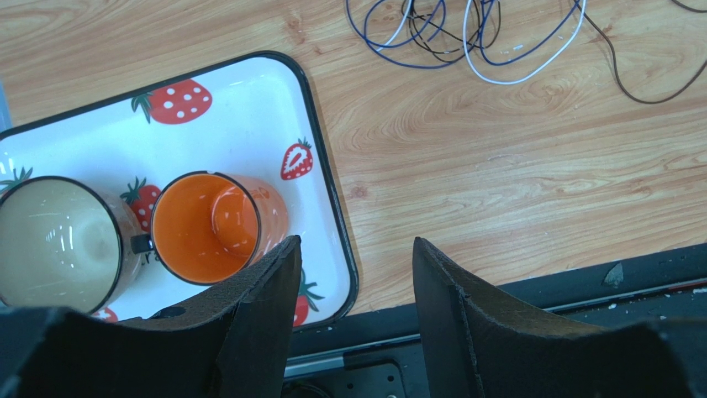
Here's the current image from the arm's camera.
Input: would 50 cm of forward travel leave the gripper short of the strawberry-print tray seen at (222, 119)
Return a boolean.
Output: false
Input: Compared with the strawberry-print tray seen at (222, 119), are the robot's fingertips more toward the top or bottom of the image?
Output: The robot's fingertips are closer to the bottom edge than the strawberry-print tray seen at (222, 119).
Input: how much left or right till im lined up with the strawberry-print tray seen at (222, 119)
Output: Roughly 5.3 in left.
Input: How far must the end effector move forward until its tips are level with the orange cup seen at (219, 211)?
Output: Around 5.3 in forward.
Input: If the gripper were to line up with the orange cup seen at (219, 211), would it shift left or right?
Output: Left, no doubt.
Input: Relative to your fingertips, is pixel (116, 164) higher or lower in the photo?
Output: Pixel (116, 164) is higher in the photo.
